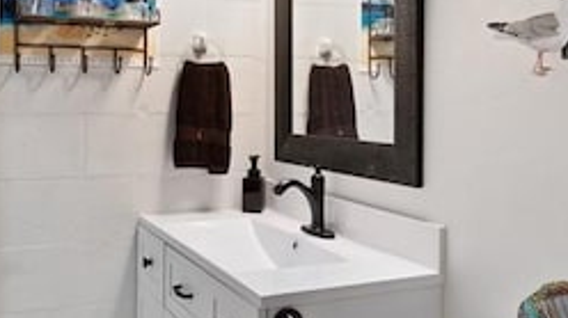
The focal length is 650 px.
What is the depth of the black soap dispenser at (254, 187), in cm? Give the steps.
Edge pixels: (253, 154), (253, 213)
Physical size ≈ 19.9 cm
Apparent size = 213 - 154 = 59 px
Distance from the camera = focal length · physical size / apparent size = 650 · 19.9 / 59 = 219.2 cm
